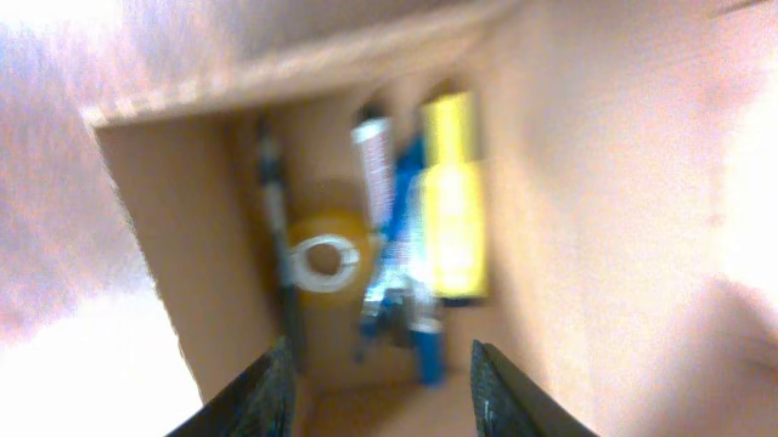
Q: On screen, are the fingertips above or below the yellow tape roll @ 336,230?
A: below
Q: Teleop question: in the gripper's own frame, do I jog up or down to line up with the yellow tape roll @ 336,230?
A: down
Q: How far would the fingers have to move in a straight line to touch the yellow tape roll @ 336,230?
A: 13.4 cm
